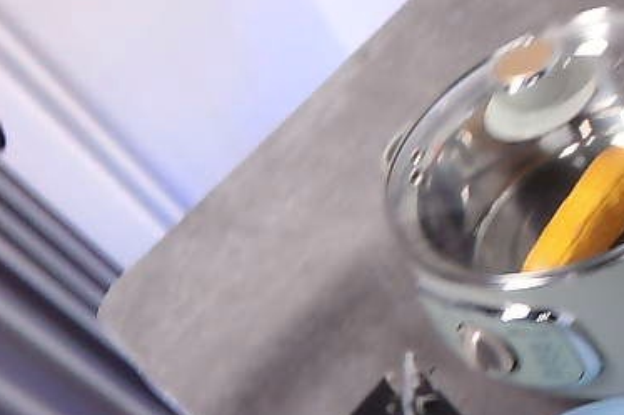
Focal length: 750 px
Prompt: What is the remaining forward travel for the fingers to reach the corn near [593, 205]? Tell me briefly.
Response: That'd be 34.8 centimetres.

Prompt: If I wanted my jaws lined up with the corn near [593, 205], how far would I slide sideways? Tell me briefly.
Response: 12.2 centimetres to the right to line up with the corn near [593, 205].

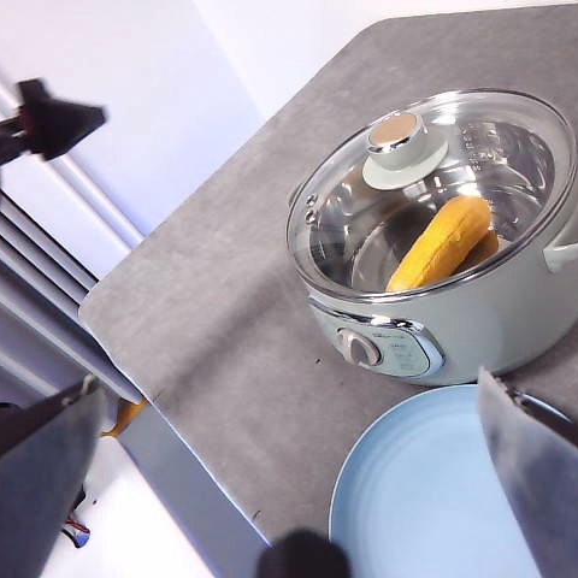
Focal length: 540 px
Prompt: What is the remaining forward travel for the fingers to reach the yellow corn near [441, 245]? Tell me briefly.
Response: That'd be 33.5 centimetres.

Prompt: If I wanted my jaws lined up with the yellow corn near [441, 245], how far would I slide sideways? Tell me briefly.
Response: 12.7 centimetres to the right to line up with the yellow corn near [441, 245].

